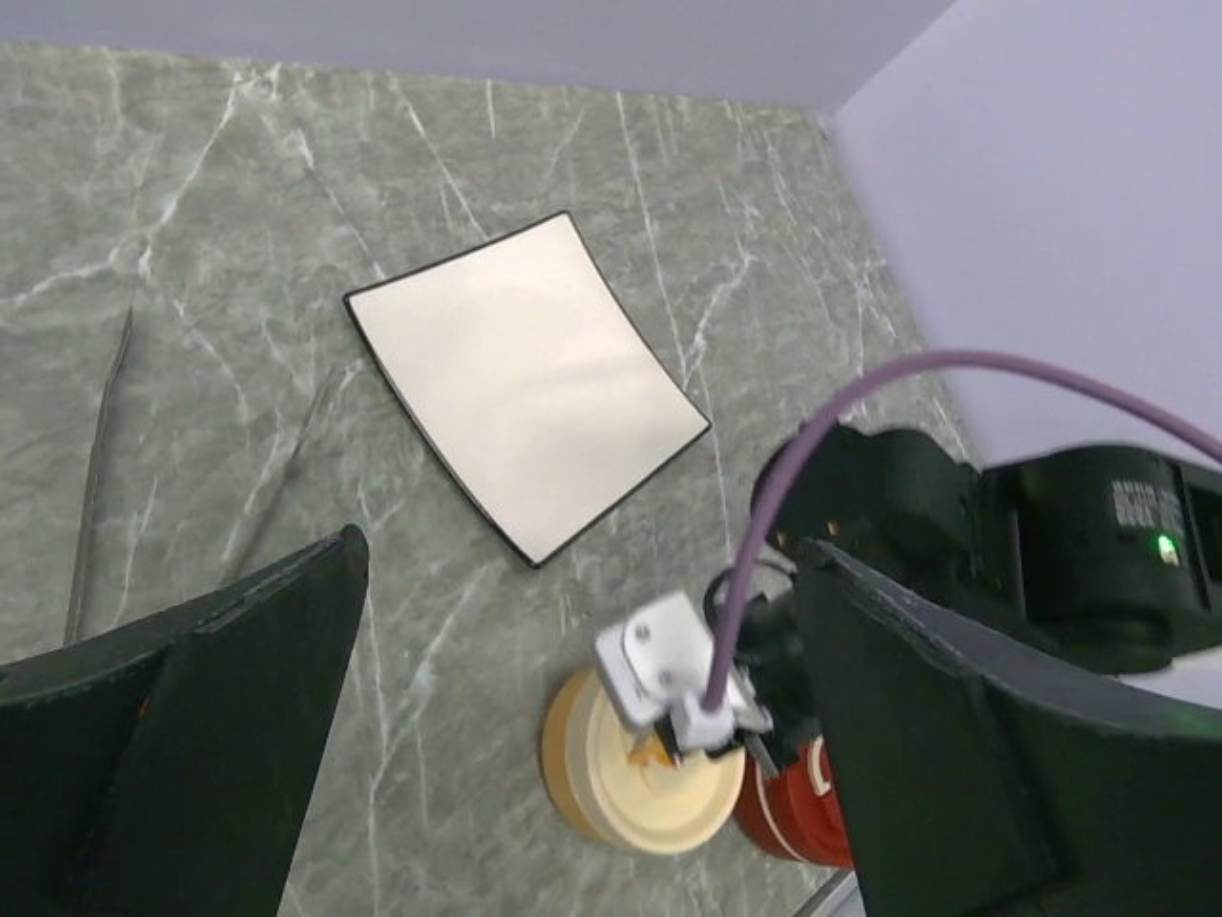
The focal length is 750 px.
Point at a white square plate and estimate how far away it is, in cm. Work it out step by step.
Position in the image: (506, 348)
Endpoints: (452, 259), (616, 503)
Size in the image = √((616 - 452)² + (503 - 259)²) = 294 px
True size ≈ 21.2 cm
Distance from the camera = focal length · true size / size in the image = 750 · 21.2 / 294 = 54.1 cm
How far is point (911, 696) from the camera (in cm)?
9.2
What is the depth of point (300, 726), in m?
0.119
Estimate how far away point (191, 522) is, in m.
0.405
